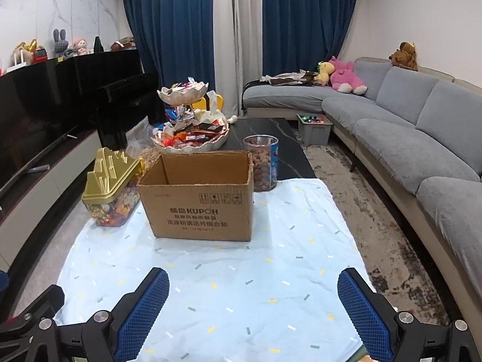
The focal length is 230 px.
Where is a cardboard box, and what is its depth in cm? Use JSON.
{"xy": [192, 196], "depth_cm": 42.1}
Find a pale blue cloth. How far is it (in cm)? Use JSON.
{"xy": [255, 311], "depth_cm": 36.1}
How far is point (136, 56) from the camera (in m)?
2.127
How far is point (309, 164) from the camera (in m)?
0.785
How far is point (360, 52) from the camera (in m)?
2.228
